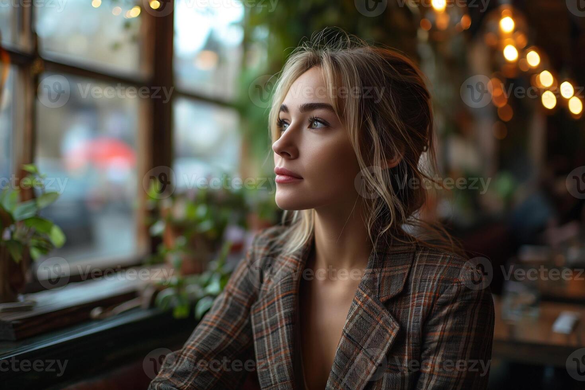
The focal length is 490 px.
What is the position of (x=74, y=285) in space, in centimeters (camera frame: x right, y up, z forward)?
(-86, -36, 194)

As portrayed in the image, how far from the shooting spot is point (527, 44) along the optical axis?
3672mm

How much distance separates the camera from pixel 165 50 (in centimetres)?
240

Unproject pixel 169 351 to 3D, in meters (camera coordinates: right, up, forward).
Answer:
(-0.43, -0.55, 1.73)

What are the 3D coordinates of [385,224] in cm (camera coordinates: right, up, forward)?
(27, -9, 145)

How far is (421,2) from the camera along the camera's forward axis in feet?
9.19

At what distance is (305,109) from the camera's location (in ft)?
4.38

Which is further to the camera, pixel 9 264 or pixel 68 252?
pixel 68 252

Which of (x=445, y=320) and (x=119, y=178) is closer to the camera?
(x=445, y=320)

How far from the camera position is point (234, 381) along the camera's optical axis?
1456mm

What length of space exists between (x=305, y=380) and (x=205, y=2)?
6.06ft

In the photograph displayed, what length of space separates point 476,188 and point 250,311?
5.57 m

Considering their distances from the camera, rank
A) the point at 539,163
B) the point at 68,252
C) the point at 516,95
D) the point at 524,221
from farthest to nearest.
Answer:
the point at 539,163 > the point at 516,95 > the point at 524,221 > the point at 68,252

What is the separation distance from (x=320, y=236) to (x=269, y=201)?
3.26ft

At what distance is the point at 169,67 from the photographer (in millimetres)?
2412

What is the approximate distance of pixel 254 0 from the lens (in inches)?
105

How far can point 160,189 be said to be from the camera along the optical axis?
241cm

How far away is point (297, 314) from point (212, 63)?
1.83 m

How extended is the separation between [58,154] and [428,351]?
65.8 inches

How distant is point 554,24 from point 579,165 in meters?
2.87

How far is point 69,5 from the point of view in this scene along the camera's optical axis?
198 cm

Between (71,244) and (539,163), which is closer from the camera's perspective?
(71,244)

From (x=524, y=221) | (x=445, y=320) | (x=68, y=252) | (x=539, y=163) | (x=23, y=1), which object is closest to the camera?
(x=445, y=320)
